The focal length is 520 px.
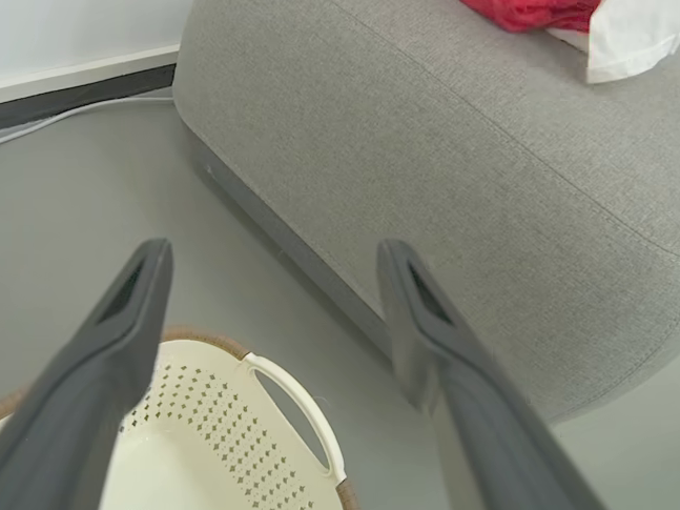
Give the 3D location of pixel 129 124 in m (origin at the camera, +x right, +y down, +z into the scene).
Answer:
(-0.269, -0.168, 0.623)

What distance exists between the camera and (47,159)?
53.7 cm

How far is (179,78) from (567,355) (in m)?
0.436

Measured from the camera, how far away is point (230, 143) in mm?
502

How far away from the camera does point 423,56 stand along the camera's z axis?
396 mm

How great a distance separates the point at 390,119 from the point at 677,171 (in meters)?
0.201

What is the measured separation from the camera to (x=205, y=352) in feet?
1.199

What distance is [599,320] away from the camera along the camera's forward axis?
37.6cm

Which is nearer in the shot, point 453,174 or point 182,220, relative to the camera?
point 453,174

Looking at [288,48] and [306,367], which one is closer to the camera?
[288,48]

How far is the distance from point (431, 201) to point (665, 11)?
216 mm

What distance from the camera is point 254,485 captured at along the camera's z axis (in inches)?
15.77

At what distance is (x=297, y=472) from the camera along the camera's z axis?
361 mm

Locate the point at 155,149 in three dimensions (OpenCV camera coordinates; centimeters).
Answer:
(-23.2, -13.3, 61.5)

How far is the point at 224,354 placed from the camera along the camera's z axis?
1.198 ft

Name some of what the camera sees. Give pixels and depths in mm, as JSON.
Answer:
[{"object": "basket", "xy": [259, 454], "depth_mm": 386}]

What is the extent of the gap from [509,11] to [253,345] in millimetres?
370
